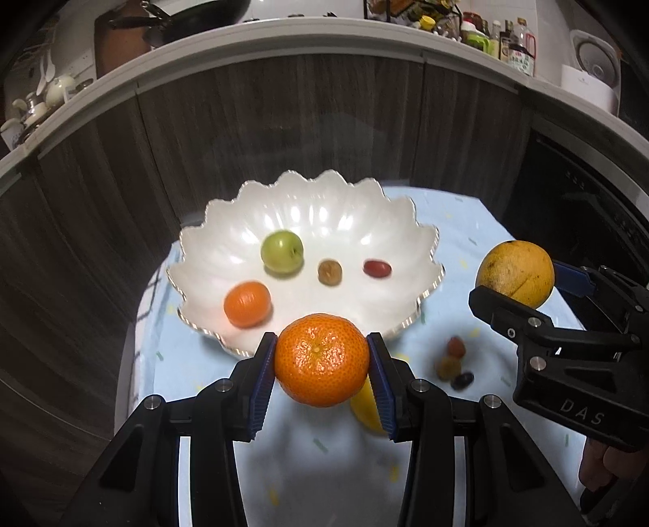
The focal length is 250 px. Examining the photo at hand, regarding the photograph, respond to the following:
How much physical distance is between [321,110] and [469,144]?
413mm

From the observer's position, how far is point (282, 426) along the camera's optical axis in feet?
0.591

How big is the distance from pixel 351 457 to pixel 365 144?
0.553 metres

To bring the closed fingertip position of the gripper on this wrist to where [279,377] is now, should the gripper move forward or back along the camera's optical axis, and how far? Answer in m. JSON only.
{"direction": "back", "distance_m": 0.030}

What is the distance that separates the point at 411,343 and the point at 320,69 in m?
0.482

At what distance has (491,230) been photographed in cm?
34.4

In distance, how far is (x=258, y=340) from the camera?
0.224 m

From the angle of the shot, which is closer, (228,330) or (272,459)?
(272,459)

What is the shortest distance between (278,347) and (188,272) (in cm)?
18.5

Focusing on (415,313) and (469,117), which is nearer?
(415,313)

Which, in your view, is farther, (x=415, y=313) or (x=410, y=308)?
(x=410, y=308)

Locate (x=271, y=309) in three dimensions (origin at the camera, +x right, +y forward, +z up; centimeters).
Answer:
(-5.3, 25.8, -3.5)

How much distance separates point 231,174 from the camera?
474 millimetres

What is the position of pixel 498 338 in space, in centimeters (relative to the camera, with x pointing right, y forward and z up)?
(19.9, 22.2, -7.0)

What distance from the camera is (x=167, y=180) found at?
1.428 ft

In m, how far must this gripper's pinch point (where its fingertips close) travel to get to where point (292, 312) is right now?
0.128

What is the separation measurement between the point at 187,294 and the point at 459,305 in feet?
0.957

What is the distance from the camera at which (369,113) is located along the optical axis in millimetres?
437

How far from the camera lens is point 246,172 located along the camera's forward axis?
1.574ft

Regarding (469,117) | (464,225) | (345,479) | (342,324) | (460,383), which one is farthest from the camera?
(469,117)

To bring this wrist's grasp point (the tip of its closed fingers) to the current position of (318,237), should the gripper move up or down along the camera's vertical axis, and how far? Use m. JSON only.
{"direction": "up", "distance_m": 0.088}

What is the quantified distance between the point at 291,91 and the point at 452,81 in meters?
0.377

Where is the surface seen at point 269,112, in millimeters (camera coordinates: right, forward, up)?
(-101, 397, 317)

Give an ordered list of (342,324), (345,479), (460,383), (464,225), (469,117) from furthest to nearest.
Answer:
(469,117), (464,225), (460,383), (345,479), (342,324)

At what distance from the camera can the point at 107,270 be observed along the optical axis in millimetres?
538

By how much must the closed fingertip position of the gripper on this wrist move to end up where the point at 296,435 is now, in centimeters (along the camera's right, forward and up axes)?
(-2.0, 4.4, -9.7)

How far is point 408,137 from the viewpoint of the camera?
0.490 meters
